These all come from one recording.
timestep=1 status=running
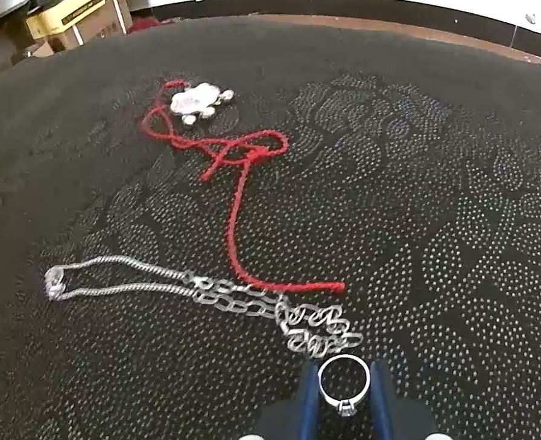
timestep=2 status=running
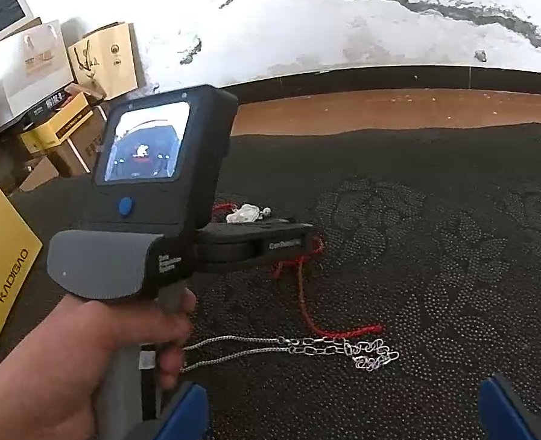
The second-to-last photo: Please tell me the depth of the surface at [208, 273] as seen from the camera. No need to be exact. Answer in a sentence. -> In camera coordinates, the surface at [208, 273] has a depth of 16 cm.
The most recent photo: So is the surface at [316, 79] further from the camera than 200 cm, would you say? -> No.
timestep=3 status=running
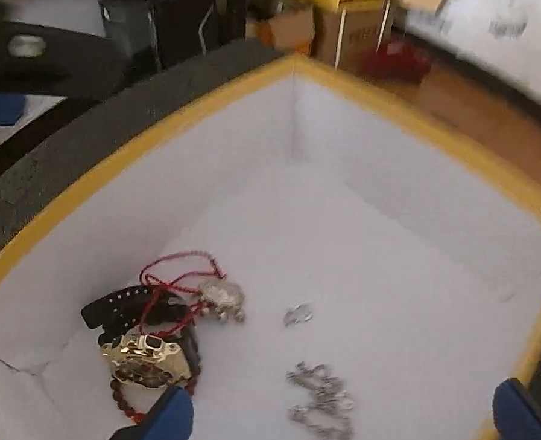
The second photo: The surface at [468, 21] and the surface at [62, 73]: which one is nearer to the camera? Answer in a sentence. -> Between the surface at [468, 21] and the surface at [62, 73], the one that comes first in depth is the surface at [468, 21].
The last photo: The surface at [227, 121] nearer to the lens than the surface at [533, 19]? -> Yes.
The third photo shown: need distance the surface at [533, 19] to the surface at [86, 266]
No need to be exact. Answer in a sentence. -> distance from the surface at [533, 19] to the surface at [86, 266] is roughly 152 cm
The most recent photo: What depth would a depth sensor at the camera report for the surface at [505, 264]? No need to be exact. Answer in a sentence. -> Relative to the camera, the surface at [505, 264] sits at a depth of 22 cm.
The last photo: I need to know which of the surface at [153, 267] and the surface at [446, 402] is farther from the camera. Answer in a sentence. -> From the camera's viewpoint, the farther of the surface at [153, 267] and the surface at [446, 402] is the surface at [153, 267].
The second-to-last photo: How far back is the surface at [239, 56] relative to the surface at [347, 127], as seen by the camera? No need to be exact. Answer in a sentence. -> The offset in depth of the surface at [239, 56] relative to the surface at [347, 127] is 22 cm.
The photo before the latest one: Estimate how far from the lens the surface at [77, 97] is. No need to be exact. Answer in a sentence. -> From where the picture was taken, the surface at [77, 97] is about 136 cm away.
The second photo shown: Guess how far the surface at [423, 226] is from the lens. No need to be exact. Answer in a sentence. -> The photo places the surface at [423, 226] at a depth of 28 cm.
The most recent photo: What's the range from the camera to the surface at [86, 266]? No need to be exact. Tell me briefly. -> The surface at [86, 266] sits 23 cm from the camera.
